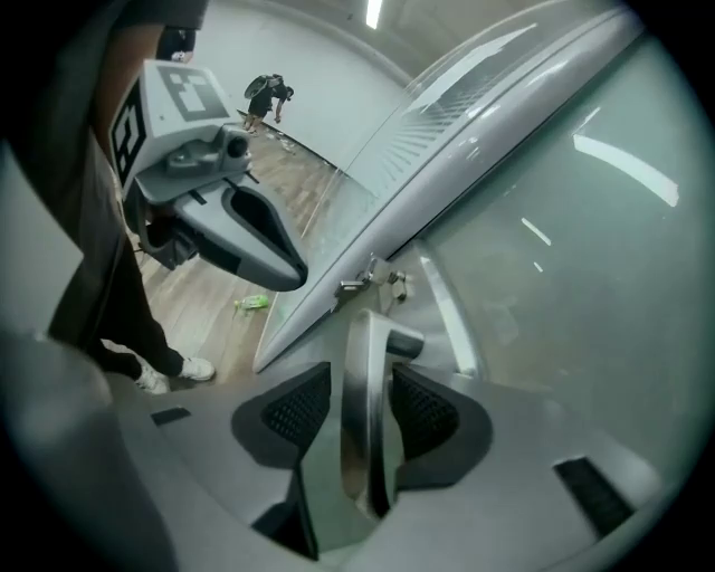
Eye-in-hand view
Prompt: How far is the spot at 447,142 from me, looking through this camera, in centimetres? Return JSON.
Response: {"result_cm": 14.6}

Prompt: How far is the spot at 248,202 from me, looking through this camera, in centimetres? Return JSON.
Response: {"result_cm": 12.4}

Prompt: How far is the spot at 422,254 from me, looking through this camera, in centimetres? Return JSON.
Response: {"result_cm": 18.9}

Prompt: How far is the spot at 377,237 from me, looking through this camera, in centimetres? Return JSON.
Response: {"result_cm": 22.1}

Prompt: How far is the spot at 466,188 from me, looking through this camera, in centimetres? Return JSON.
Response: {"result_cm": 16.2}

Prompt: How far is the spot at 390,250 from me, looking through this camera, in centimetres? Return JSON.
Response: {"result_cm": 23.2}

